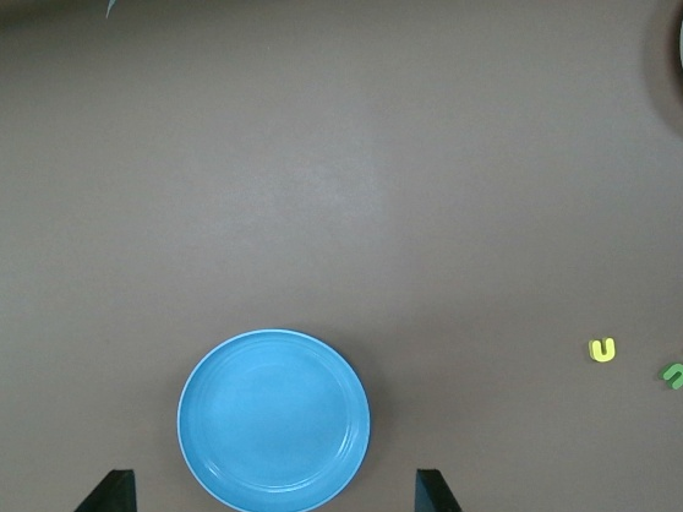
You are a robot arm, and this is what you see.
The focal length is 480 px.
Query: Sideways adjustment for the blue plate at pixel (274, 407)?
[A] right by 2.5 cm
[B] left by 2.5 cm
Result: B
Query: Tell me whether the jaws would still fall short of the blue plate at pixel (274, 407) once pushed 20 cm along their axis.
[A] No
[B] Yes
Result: B
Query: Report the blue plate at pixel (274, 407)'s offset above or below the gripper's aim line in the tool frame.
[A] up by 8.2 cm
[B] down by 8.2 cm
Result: B
